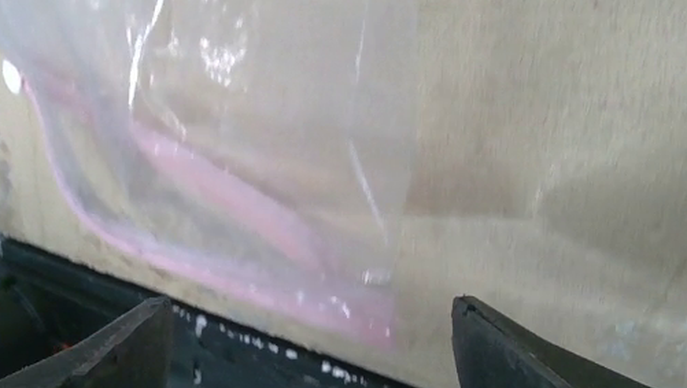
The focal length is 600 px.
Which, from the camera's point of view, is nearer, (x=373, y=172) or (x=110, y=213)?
(x=373, y=172)

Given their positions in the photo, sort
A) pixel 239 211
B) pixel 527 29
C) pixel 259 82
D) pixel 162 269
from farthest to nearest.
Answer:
pixel 162 269 > pixel 239 211 > pixel 259 82 > pixel 527 29

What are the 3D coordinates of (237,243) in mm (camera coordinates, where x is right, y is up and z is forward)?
(-44, -21, 246)

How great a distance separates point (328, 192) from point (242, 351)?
9.5 centimetres

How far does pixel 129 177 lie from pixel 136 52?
0.194ft

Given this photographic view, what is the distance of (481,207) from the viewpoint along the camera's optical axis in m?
0.183

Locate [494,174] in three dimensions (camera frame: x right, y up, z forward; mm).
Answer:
(44, 6, 178)

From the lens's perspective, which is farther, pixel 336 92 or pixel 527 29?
pixel 336 92

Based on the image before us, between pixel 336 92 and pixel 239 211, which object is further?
pixel 239 211

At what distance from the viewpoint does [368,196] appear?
0.204 meters

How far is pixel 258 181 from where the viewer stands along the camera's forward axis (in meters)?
0.229

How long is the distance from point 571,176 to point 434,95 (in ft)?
0.149

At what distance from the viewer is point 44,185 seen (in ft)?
1.028

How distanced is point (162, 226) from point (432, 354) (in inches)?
5.34

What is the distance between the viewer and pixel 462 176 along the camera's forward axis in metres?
0.183

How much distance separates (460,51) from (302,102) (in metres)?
0.059

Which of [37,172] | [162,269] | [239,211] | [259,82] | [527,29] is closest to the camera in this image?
[527,29]

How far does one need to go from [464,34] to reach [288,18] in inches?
2.40

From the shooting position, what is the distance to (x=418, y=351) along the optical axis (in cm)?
21.2

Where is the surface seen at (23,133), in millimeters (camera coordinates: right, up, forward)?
(-170, 32, 309)

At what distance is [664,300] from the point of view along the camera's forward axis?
163 mm

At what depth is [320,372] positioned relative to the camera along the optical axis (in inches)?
9.39

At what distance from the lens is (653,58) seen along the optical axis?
0.148m
